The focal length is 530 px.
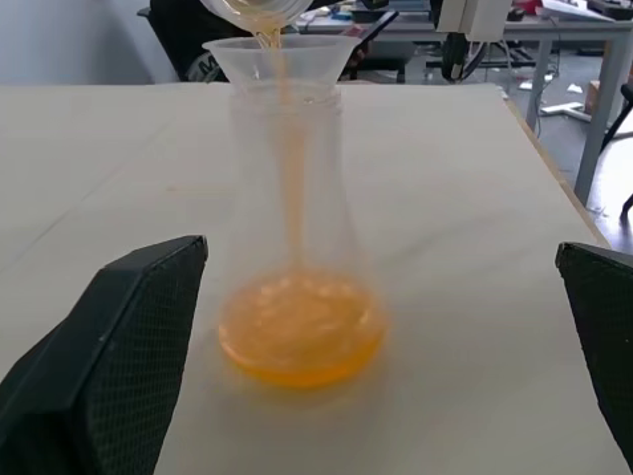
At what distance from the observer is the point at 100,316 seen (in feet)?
0.22

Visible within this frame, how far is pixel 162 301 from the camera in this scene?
79 millimetres

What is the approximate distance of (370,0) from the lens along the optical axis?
8.80 inches

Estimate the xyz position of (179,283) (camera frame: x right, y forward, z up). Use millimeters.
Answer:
(-22, 88, -7)

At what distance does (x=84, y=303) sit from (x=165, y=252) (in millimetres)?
18

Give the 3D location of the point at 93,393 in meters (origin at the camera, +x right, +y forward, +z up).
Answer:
(-0.025, 0.060, -0.017)

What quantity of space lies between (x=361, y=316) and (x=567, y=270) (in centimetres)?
19.0

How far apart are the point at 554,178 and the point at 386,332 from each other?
0.26 metres

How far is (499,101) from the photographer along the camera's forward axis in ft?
2.09

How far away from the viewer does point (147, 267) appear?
0.256ft

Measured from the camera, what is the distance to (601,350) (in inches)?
3.29

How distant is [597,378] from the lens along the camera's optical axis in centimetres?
8.5

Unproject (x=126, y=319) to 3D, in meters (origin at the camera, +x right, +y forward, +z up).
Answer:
(-0.024, 0.068, -0.010)

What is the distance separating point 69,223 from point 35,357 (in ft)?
1.32

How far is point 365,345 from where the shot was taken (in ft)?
0.87

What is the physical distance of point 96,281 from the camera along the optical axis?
7.5cm
